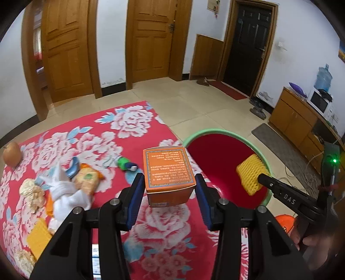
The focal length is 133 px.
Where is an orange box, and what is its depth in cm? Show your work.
Position in the image: (168, 170)
Endpoints: (145, 178), (193, 173)
Size in pixels = √((193 - 145)² + (178 - 173)²) = 48 px
Actual size ≈ 4.2 cm
Distance from the camera = focal length × actual size / size in pixels = 133 × 4.2 / 48 = 11.6 cm
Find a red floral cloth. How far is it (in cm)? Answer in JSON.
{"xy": [90, 142], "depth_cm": 25.8}
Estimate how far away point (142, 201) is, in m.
0.18
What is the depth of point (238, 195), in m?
0.39
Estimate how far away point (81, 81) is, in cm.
139.1
